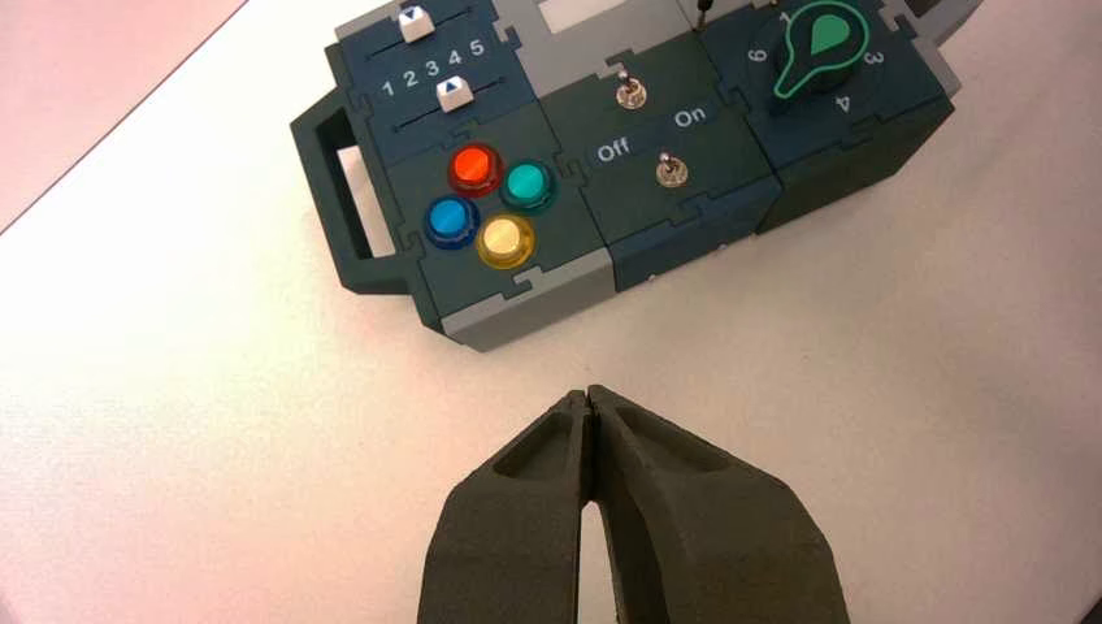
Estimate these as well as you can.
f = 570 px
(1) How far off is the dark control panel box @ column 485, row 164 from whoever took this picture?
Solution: Approx. 31.8 centimetres
